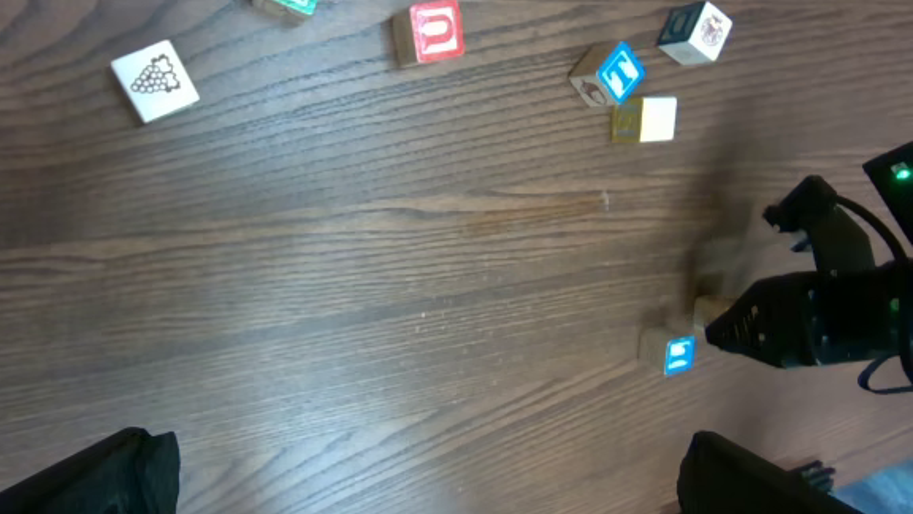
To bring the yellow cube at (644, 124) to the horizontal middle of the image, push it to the left.
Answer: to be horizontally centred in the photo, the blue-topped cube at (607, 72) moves left.
